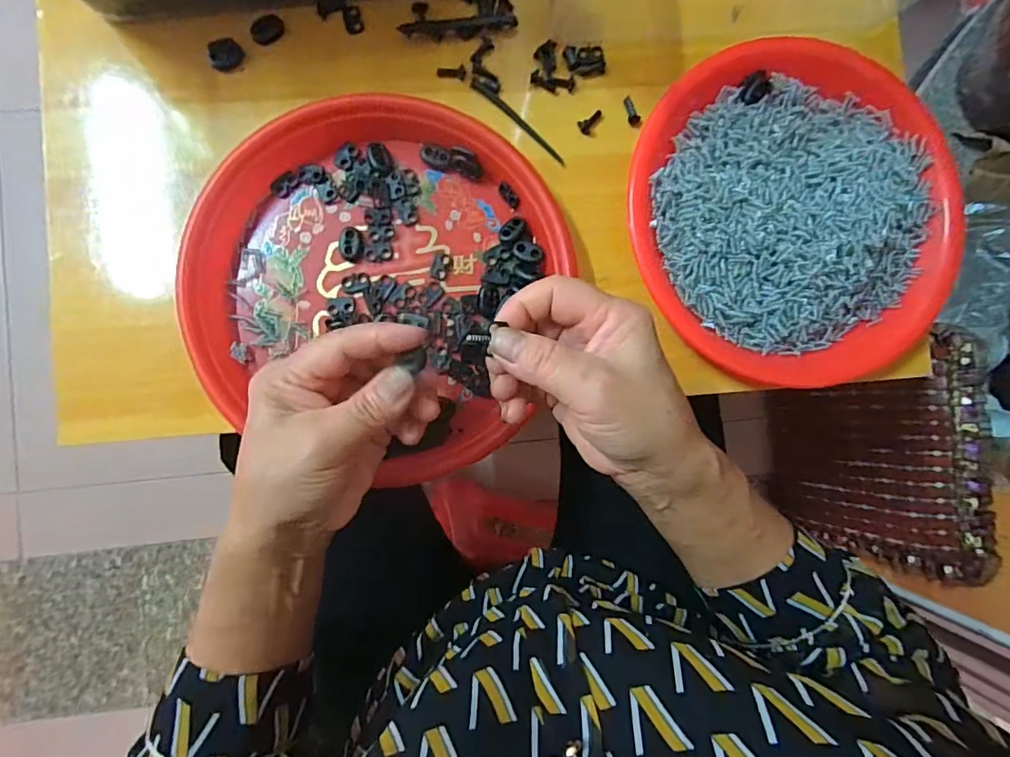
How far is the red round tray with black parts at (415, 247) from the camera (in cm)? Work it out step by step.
Edge pixels: (176, 270), (579, 270)
Real size across the line of sight ≈ 25.7 cm
Size in pixels = 579 - 176 = 403 px
Focal length ≈ 510 px
Depth = focal length × real size / size in pixels = 510 × 25.7 / 403 = 32.5 cm
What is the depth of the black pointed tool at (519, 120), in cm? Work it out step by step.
Edge pixels: (470, 79), (564, 160)
Real size across the line of sight ≈ 8.4 cm
Size in pixels = √((564 - 470)² + (160 - 79)²) = 124 px
Depth = focal length × real size / size in pixels = 510 × 8.4 / 124 = 34.5 cm
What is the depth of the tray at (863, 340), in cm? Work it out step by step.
Edge pixels: (795, 37), (795, 388)
Real size across the line of sight ≈ 23.3 cm
Size in pixels = 388 - 37 = 351 px
Depth = focal length × real size / size in pixels = 510 × 23.3 / 351 = 33.9 cm
